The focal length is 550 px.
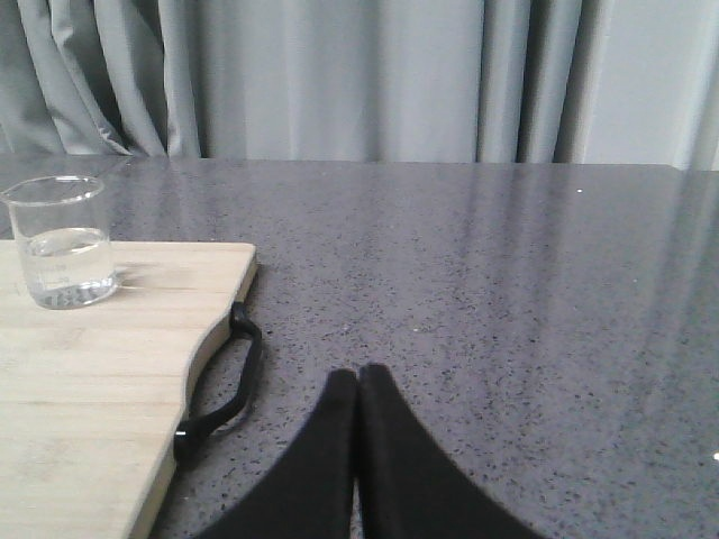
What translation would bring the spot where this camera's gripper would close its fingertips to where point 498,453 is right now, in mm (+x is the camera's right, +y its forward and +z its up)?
(56, 115, -50)

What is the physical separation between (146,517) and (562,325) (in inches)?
9.64

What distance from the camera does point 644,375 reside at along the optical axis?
0.285 m

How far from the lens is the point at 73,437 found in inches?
8.19

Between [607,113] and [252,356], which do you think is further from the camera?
[607,113]

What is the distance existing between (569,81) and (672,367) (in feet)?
1.576

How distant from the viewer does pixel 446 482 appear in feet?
0.240

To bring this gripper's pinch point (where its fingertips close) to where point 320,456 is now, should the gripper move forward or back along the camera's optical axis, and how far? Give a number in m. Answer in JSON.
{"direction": "back", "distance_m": 0.037}

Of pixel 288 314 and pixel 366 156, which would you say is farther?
pixel 366 156

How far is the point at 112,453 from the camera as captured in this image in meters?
0.201

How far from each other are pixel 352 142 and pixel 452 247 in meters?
0.303

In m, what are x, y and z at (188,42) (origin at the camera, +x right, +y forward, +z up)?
(-0.205, 0.647, 0.252)

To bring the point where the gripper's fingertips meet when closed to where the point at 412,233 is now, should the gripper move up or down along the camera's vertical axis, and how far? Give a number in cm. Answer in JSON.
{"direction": "up", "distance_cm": 5.3}

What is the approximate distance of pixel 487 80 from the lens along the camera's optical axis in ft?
2.183

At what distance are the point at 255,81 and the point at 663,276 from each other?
51.1 centimetres

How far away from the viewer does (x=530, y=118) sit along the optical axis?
2.268 ft

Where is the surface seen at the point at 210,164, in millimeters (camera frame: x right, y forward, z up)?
(-185, 668, 113)

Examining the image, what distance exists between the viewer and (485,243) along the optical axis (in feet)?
1.476

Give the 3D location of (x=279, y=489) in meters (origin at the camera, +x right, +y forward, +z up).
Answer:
(-0.011, 0.072, -0.030)

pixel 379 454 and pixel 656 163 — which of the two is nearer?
pixel 379 454

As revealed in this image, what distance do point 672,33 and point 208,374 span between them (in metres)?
0.641

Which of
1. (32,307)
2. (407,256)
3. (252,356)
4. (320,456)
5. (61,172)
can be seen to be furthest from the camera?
(61,172)

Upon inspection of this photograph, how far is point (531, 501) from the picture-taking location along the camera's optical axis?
0.210m

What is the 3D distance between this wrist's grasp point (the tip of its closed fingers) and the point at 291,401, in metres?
0.149

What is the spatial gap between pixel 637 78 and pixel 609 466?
1.861 feet

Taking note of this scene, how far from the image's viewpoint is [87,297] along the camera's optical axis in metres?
0.306

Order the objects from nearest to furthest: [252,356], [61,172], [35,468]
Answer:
[35,468]
[252,356]
[61,172]
